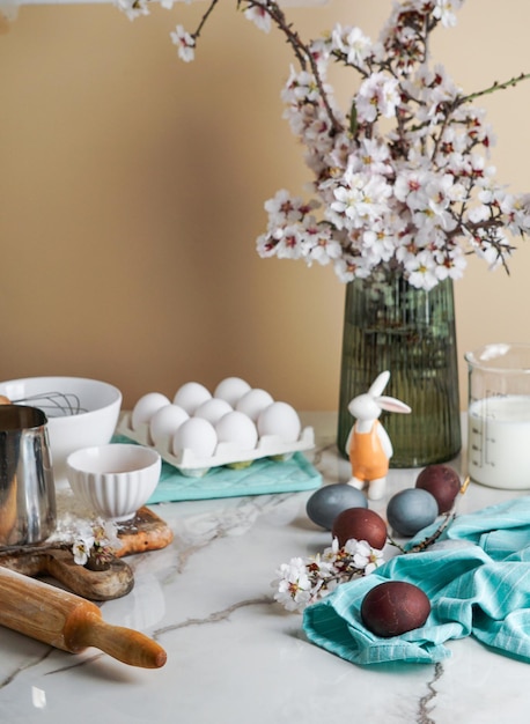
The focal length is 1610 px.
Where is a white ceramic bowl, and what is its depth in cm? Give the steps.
Pixel: (113, 478)
Edges: (68, 479), (159, 477)
Span in pixels = sqrt((159 - 68)^2 + (479 - 477)^2) = 91 px
Real span: about 8.5 cm
Distance from the camera = focal length * real span / span in pixels = 1610 * 8.5 / 91 = 150.4 cm
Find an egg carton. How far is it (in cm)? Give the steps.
Pixel: (222, 450)
Edges: (116, 429), (310, 448)
Span in pixels = sqrt((310 - 116)^2 + (448 - 429)^2) = 195 px
Real span: about 20.4 cm
Distance from the camera = focal length * real span / span in pixels = 1610 * 20.4 / 195 = 168.4 cm
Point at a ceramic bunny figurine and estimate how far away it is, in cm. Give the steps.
Pixel: (372, 437)
Edges: (368, 496), (381, 372)
Span in pixels = sqrt((381 - 368)^2 + (496 - 372)^2) = 125 px
Real span: about 12.7 cm
Distance from the camera = focal length * real span / span in pixels = 1610 * 12.7 / 125 = 163.6 cm
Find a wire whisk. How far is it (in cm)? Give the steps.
Pixel: (54, 404)
Edges: (12, 400), (87, 409)
Span in pixels = sqrt((87 - 12)^2 + (409 - 400)^2) = 76 px
Real span: about 8.2 cm
Distance from the camera = focal length * real span / span in pixels = 1610 * 8.2 / 76 = 173.7 cm
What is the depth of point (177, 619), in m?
1.394
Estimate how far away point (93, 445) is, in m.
1.614
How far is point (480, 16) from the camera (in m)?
1.835
